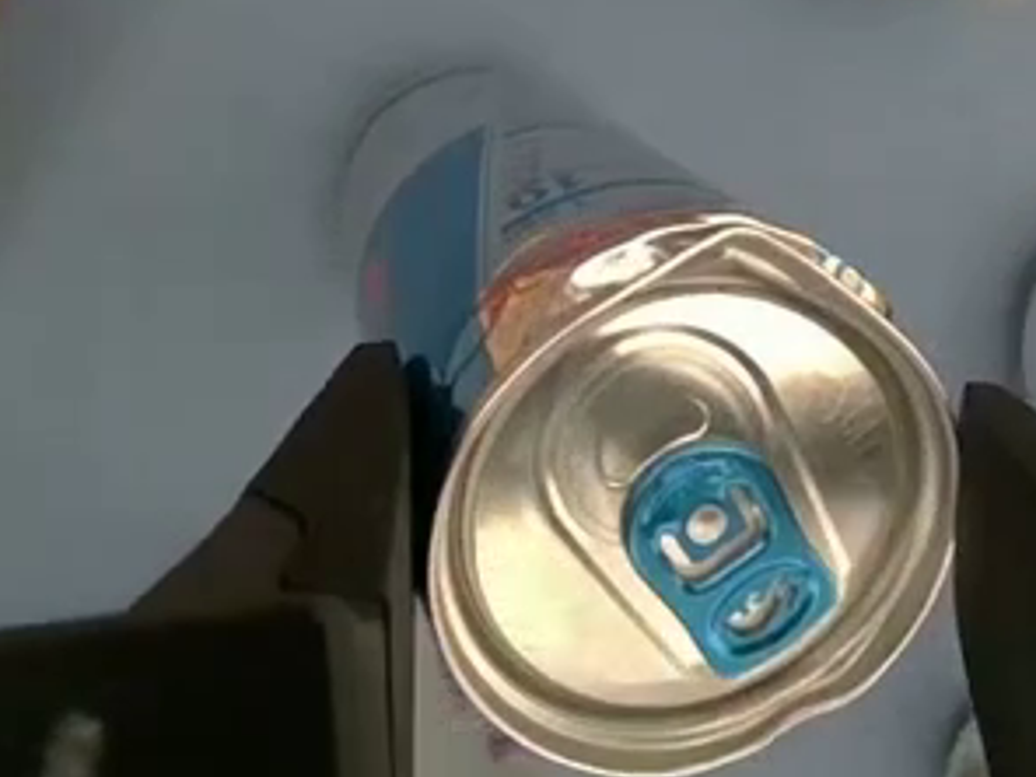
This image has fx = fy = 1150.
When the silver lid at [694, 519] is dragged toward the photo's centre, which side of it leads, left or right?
left
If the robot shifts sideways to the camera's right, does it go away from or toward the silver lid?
toward
